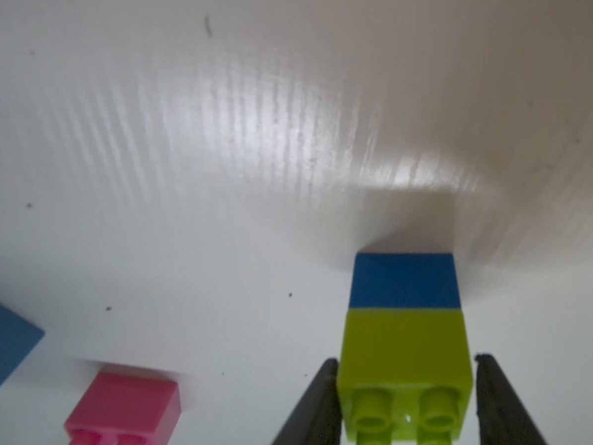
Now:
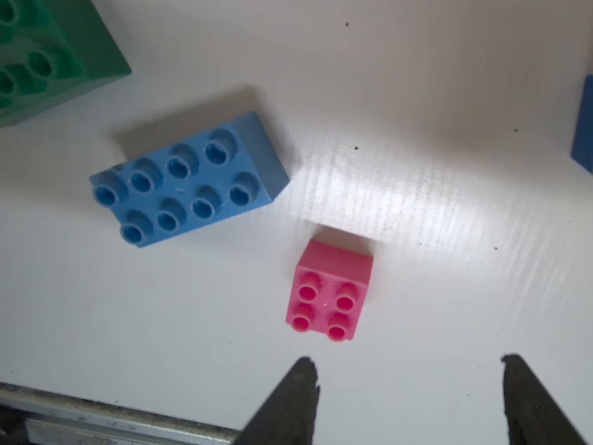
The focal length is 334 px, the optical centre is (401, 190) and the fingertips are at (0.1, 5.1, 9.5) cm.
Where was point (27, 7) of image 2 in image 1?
out of view
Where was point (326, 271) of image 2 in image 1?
[103, 425]
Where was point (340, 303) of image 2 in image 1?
out of view
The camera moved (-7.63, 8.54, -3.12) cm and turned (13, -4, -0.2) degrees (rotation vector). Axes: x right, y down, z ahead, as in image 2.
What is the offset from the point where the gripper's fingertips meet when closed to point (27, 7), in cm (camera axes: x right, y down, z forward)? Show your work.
Same point in image 1: out of view, so can't triangulate
Depth by eye ≈ 11.0 cm
Right of the camera ≈ -12.4 cm
Down from the camera ≈ -5.6 cm
From the fingertips = (right, down, depth) − fingertips = (-12.4, -5.6, 11.0) − (0.1, 5.1, 9.5) = (-12.5, -10.7, 1.5) cm
Between the fingers? no
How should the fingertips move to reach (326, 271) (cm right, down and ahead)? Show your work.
Same point in image 1: (103, 425)
Lens distortion: small
Corrected for the turn = (103, 425) rotated by (-13, 4, 0.2) degrees = (85, 539)
Parallax in y = 539 − 271 = 268 px
Pixels from centre = 539 − 190 = 349 px
Depth = (focal length × move down − pixels from centre × move ahead) / parallax = (334 × 8.54 − 349 × (-3.12)) / 268 = (2852.36 − (-1088.88)) / 268 = 3941.24 / 268 = 14.7 cm
Right of the camera ≈ -3.3 cm
Down from the camera ≈ 3.3 cm
From the fingertips = (right, down, depth) − fingertips = (-3.3, 3.3, 14.7) − (0.1, 5.1, 9.5) = (-3.4, -1.8, 5.2) cm
Between the fingers? no
